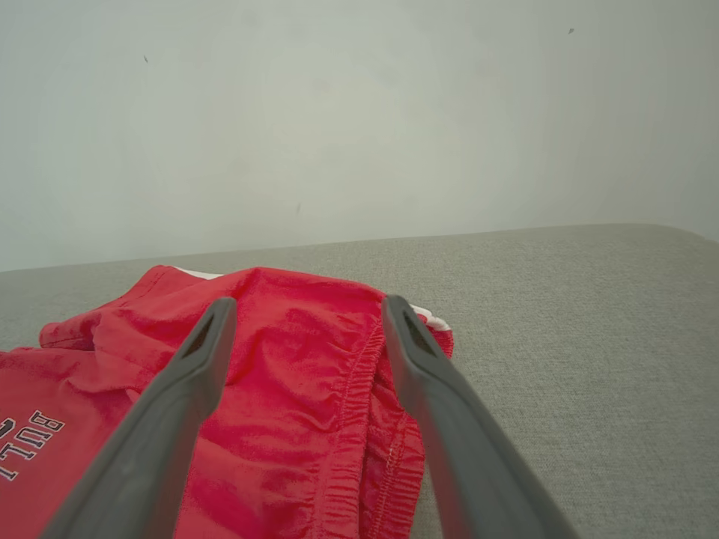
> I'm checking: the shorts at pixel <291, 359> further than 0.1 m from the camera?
yep
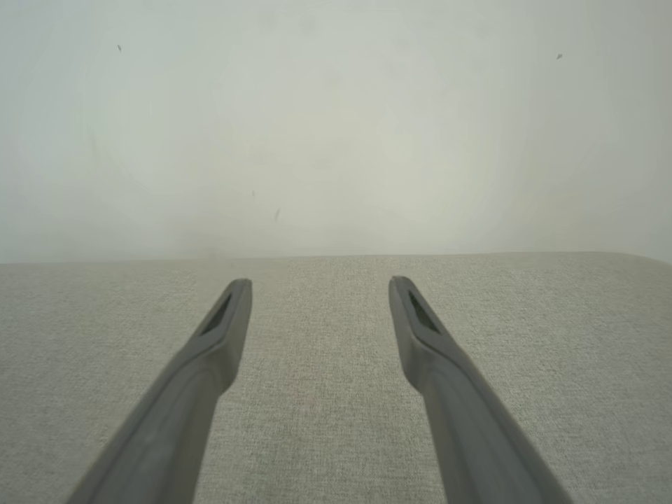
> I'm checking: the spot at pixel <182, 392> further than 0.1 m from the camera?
nope
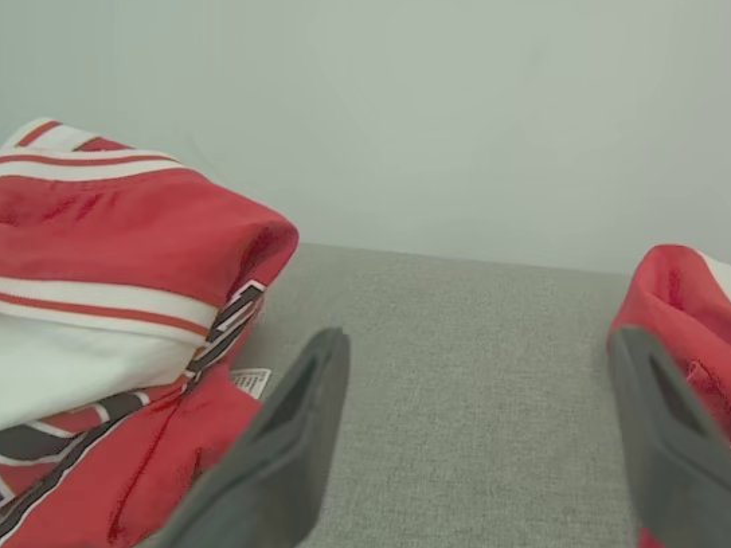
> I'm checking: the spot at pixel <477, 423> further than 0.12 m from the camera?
yep
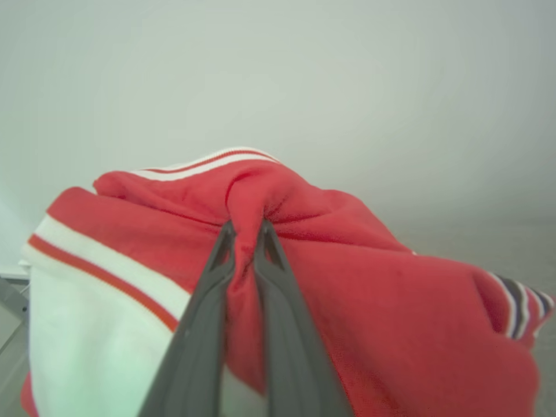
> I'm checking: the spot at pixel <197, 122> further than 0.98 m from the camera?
nope
